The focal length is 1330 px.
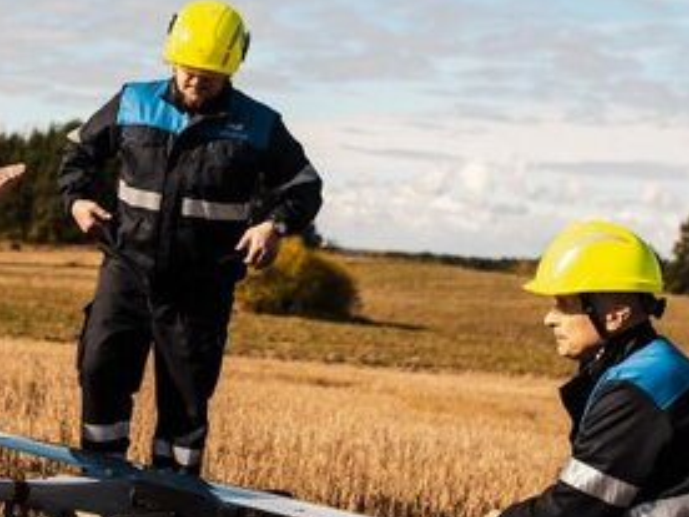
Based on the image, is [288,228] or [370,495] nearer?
[288,228]

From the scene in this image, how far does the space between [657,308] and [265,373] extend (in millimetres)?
18016

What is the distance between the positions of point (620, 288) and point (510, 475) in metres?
5.06

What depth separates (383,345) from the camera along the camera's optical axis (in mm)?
35566

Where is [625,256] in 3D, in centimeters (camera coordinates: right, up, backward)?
(105, 1, -521)

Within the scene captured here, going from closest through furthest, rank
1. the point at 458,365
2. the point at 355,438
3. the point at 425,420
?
the point at 355,438, the point at 425,420, the point at 458,365

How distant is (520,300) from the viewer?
56506mm

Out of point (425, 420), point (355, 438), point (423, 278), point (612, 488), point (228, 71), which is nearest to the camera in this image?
point (612, 488)

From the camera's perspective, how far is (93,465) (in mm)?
5435

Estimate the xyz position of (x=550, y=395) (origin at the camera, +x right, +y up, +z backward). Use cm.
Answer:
(364, -246, -2445)

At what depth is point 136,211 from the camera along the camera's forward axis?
20.6 ft

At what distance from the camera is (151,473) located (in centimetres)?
520

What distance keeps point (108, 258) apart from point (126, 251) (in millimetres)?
219

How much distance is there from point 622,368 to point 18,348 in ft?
58.5

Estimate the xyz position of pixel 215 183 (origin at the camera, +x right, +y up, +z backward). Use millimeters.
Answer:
(-607, 355, -6269)

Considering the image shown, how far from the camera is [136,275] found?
20.7 feet

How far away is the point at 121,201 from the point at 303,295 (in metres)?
39.6

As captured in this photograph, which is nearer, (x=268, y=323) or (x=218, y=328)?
(x=218, y=328)

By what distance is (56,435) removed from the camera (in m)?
9.29

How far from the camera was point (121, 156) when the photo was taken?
252 inches

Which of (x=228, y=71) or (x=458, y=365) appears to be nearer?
(x=228, y=71)

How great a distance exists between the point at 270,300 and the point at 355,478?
36.7 meters

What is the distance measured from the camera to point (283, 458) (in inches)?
355
